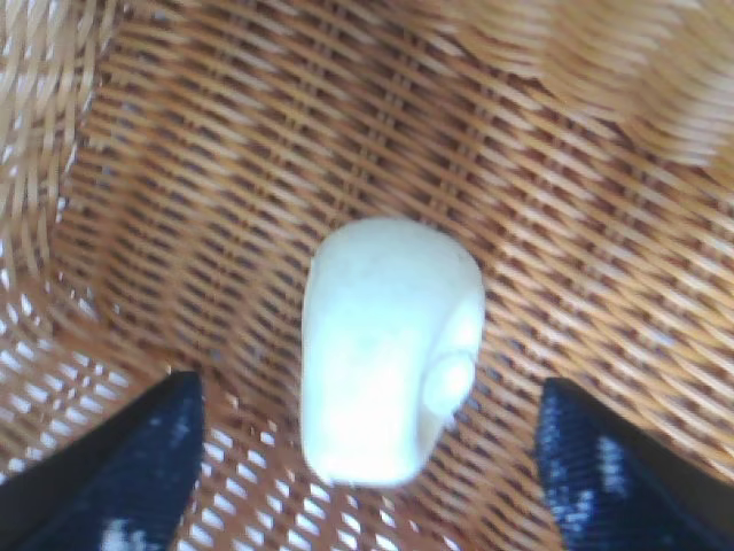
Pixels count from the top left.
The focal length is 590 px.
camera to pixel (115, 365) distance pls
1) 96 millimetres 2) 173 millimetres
2

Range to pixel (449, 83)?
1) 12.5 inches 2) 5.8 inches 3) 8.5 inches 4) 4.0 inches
2

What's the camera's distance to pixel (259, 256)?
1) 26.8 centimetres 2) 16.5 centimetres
2

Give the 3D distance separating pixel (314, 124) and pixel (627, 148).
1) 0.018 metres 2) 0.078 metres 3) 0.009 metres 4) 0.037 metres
2

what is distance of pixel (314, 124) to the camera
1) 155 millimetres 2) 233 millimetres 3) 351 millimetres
1

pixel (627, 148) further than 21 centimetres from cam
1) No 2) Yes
1

